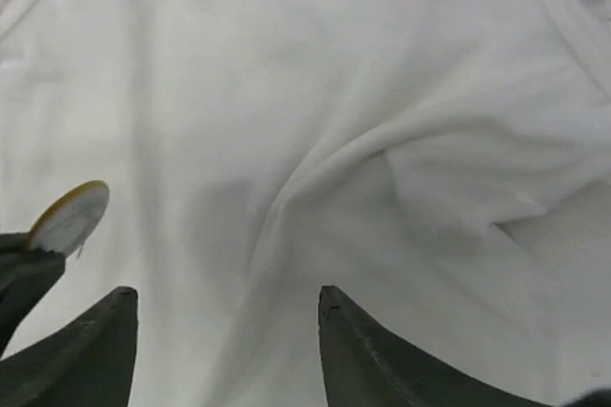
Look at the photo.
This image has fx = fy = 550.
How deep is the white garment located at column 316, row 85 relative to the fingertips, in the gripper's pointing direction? 9.7 cm
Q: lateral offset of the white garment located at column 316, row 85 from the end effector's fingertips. 3.3 cm to the right
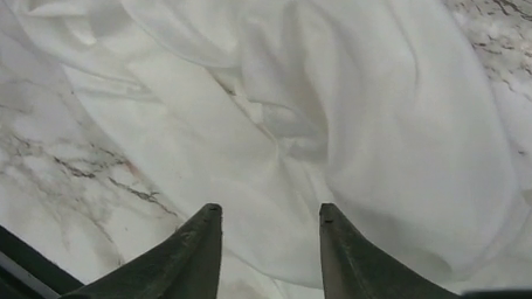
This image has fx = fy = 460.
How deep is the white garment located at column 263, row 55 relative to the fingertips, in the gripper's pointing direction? 7.5 cm
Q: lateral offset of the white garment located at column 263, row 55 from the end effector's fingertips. 0.4 cm to the left
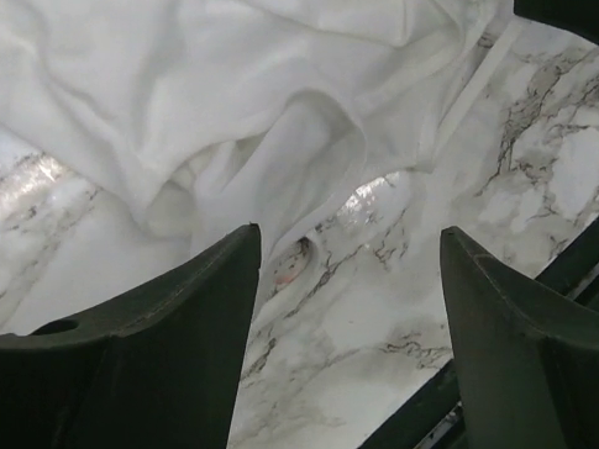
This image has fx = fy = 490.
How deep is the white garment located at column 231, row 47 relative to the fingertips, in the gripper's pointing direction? 8.9 cm
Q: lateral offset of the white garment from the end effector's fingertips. 5.1 cm to the left
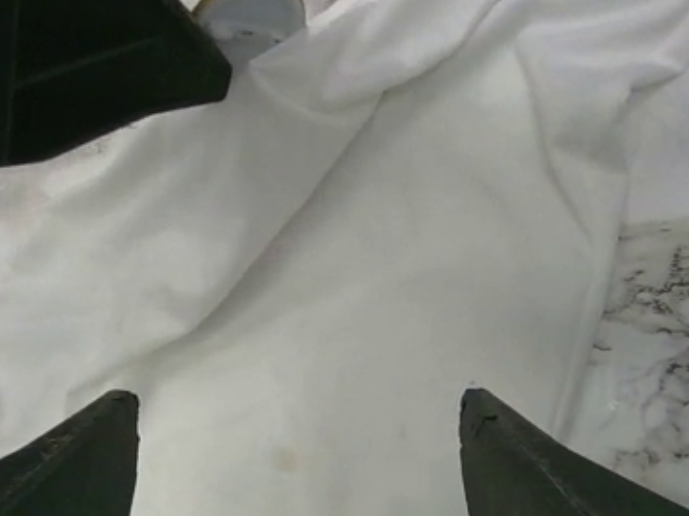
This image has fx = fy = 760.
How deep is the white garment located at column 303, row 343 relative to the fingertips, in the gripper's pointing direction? 9.6 cm
